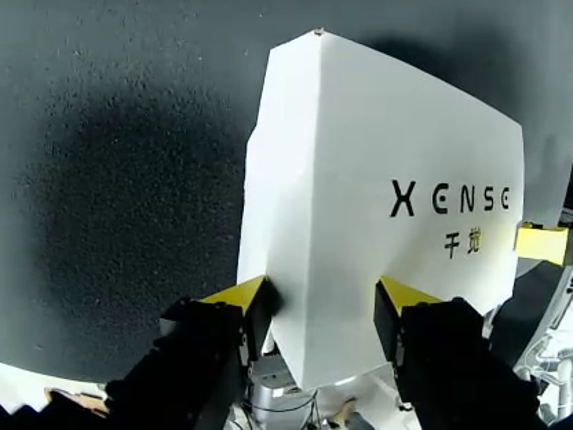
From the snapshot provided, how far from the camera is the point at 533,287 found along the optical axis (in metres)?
0.836

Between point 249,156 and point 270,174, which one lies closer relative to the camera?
point 270,174

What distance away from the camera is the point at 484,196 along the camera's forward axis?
142 mm

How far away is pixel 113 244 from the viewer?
12.6cm

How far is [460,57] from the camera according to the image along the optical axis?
169 millimetres

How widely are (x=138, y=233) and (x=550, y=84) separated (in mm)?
495

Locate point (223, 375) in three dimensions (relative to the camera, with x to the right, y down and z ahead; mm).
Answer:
(-18, 45, 70)

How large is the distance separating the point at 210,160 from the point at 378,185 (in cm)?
7.6

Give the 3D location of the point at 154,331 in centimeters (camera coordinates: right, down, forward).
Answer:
(-7.8, 7.0, 14.9)

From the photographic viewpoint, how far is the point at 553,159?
0.312 meters

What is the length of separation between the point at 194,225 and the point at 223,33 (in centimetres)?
9.2

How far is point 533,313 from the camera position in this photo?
0.823m

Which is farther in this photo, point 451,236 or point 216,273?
point 216,273

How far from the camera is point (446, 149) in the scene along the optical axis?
0.122m

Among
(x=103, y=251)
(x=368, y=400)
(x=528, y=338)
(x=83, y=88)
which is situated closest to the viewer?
(x=83, y=88)

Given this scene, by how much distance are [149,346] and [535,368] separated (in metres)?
2.056

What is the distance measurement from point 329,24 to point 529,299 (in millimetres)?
1289

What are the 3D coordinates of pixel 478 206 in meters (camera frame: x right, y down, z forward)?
(0.109, -0.002, 0.140)

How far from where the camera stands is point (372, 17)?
134mm

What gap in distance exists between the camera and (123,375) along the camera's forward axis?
0.150 metres

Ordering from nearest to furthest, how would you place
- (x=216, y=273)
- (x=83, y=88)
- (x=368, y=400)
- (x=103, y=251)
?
(x=83, y=88) → (x=103, y=251) → (x=216, y=273) → (x=368, y=400)

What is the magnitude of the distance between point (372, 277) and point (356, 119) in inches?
2.47

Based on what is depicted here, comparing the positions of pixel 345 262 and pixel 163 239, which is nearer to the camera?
pixel 345 262
